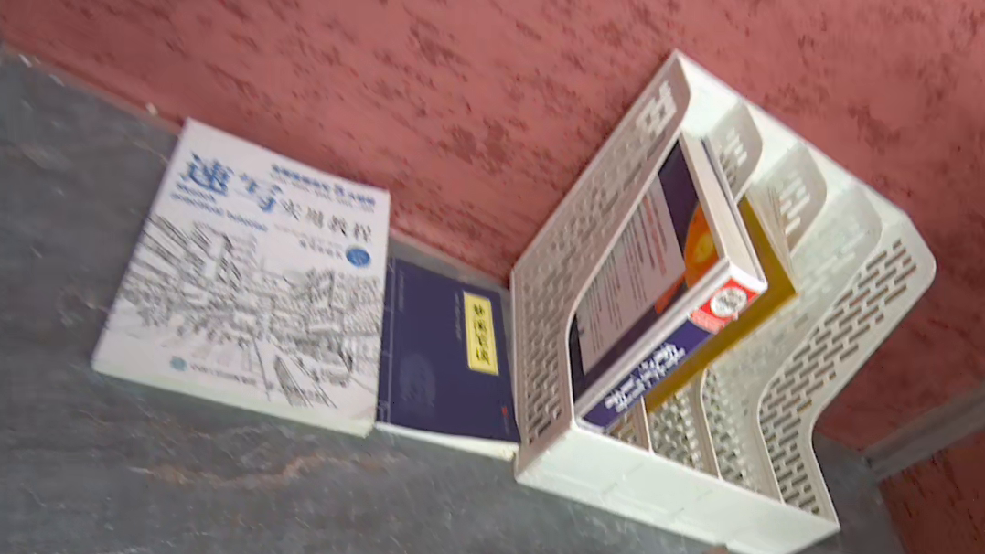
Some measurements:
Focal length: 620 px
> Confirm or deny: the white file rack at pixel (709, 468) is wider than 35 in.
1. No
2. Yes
1
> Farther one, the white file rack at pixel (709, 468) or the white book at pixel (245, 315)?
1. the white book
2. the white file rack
2
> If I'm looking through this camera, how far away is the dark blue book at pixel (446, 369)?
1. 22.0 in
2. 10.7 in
1
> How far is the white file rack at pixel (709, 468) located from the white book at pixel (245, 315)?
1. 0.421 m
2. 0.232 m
1
